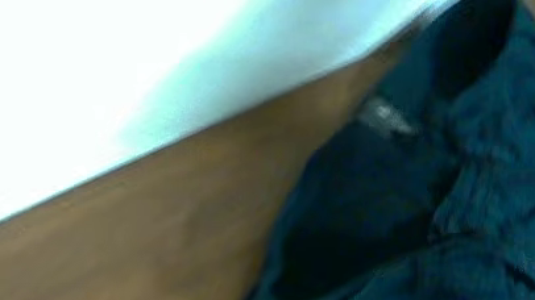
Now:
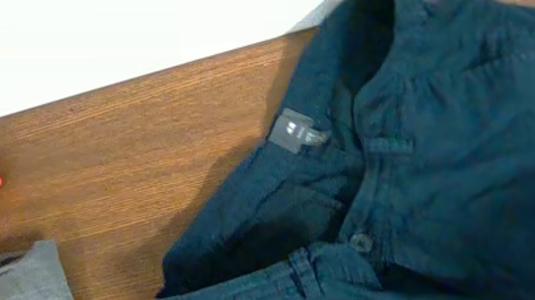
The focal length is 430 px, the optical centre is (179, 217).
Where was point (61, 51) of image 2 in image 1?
out of view
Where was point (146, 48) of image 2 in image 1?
out of view
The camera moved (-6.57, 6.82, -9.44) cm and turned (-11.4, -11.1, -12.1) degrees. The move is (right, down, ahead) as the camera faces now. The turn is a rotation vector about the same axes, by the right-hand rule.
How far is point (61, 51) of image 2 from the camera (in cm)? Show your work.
In image 1: out of view, so can't triangulate
Depth ≈ 37.6 cm
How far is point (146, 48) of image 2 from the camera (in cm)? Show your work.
In image 1: out of view, so can't triangulate
Depth ≈ 39.8 cm
